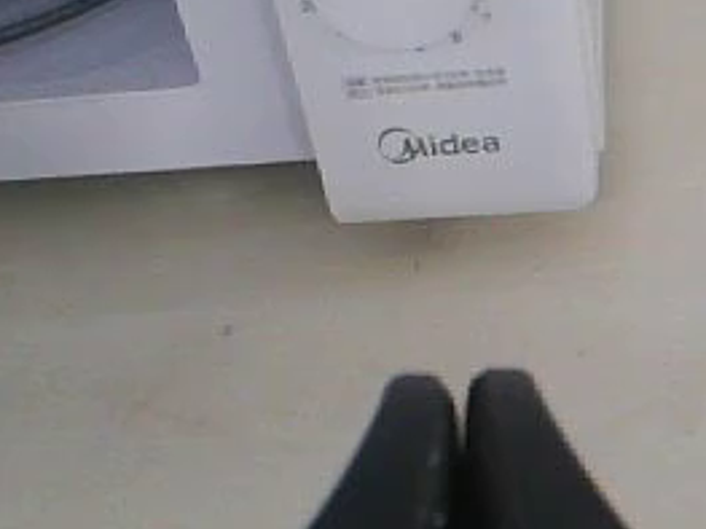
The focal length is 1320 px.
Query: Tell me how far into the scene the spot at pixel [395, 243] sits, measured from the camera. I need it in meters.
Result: About 0.426 m
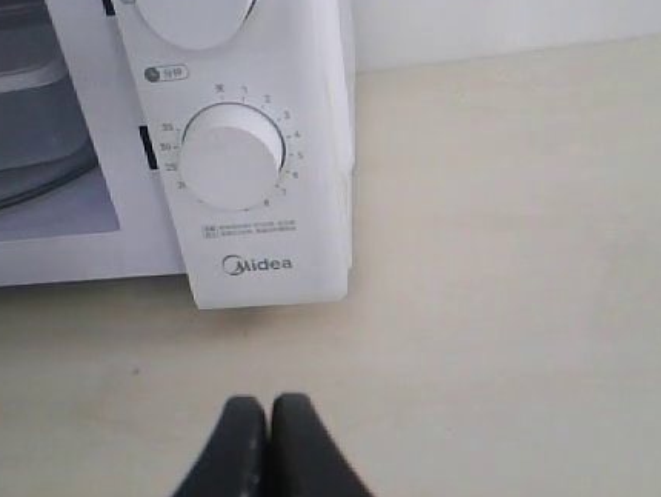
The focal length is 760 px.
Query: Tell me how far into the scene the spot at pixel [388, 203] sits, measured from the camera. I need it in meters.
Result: About 0.502 m
